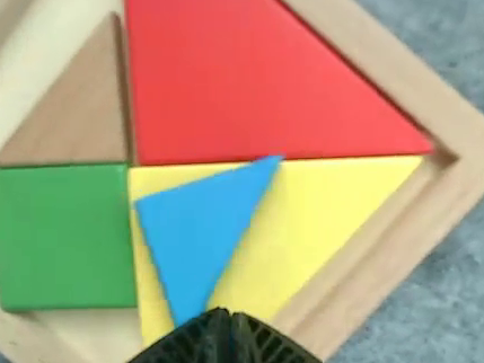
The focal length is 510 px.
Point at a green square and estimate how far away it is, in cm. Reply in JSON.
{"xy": [60, 233], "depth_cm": 12.0}
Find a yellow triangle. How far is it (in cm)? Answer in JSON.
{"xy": [341, 206], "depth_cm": 11.6}
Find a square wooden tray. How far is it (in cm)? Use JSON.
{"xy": [476, 155], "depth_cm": 11.3}
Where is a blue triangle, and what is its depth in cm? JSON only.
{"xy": [200, 229], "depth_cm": 11.7}
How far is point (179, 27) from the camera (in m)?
0.11
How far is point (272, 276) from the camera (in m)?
0.12
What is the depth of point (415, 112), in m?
0.11
